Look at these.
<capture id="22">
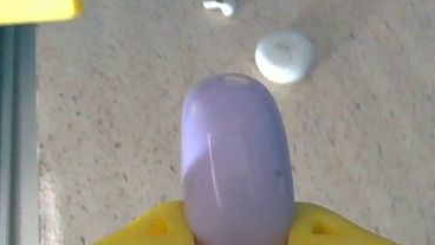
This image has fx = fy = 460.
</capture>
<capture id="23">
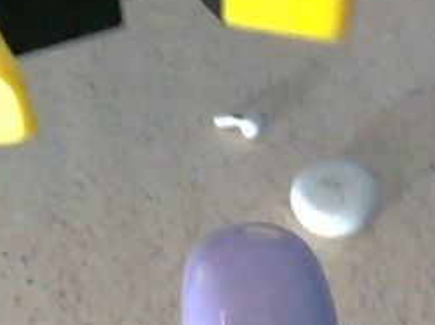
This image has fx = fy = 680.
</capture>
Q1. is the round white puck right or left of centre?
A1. Right.

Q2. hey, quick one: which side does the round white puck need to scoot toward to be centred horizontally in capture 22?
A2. Left.

